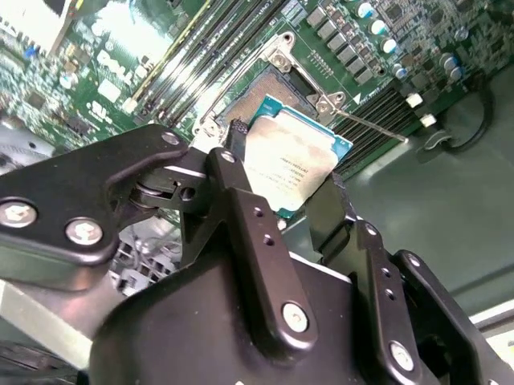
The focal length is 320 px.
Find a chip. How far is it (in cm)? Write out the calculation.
Pixel: (293, 157)
Edges: (246, 137), (322, 182)
Apparent size = √((322 − 246)² + (182 − 137)²) = 88 px
Physical size ≈ 4.2 cm
Distance = focal length × physical size / apparent size = 320 × 4.2 / 88 = 15.3 cm
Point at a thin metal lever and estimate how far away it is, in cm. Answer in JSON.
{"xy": [373, 125], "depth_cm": 24.0}
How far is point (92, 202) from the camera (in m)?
0.068
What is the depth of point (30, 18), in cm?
19.6
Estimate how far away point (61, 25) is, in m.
0.196
